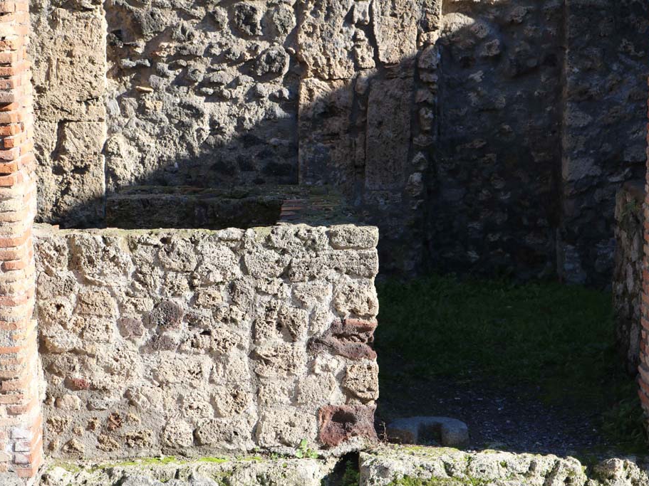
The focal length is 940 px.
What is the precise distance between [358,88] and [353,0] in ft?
2.13

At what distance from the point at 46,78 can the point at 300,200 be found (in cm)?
229

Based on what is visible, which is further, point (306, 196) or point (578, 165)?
point (578, 165)

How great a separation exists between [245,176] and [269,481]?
10.6ft

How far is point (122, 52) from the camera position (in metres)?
6.93

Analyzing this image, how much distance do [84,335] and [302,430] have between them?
115 cm

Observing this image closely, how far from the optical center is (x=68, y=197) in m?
6.73

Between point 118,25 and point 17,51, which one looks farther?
point 118,25

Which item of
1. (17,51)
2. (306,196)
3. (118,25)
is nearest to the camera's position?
(17,51)

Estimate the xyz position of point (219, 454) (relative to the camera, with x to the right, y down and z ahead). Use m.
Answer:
(-0.51, 1.04, 4.63)

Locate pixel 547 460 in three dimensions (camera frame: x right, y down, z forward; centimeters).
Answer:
(109, 106, 459)

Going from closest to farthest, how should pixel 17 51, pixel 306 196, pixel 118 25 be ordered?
pixel 17 51, pixel 306 196, pixel 118 25

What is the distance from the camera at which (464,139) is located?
7516mm

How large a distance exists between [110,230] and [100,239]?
0.17 metres

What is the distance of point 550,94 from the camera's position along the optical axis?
7.47 meters

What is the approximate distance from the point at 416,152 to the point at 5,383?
399 cm

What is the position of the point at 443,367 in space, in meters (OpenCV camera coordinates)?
(0.75, 0.78, 5.93)

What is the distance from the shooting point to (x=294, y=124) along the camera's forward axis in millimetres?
7206

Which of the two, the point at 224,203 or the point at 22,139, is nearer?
the point at 22,139

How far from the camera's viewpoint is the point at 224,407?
4592mm

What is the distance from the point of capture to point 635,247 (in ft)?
17.7

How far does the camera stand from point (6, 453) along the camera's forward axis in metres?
4.36

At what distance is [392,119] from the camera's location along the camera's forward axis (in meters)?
7.23
